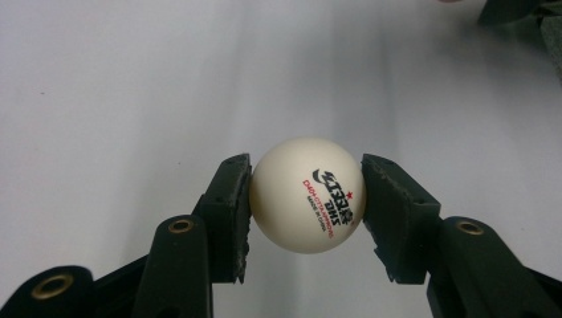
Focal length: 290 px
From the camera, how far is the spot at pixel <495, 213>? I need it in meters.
0.166 meters

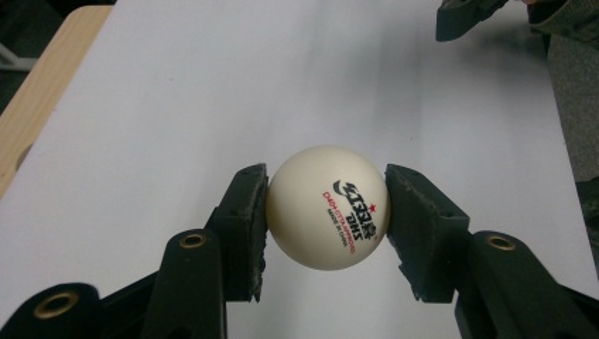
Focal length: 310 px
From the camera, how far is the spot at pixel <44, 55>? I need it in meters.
0.408 meters

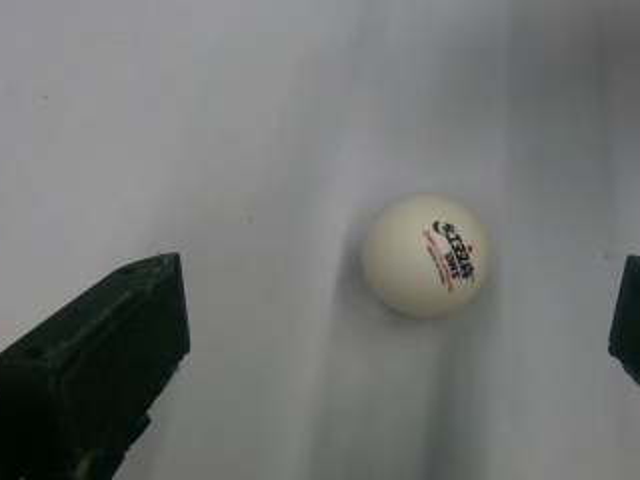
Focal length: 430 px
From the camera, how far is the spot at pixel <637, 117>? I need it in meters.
0.169 meters

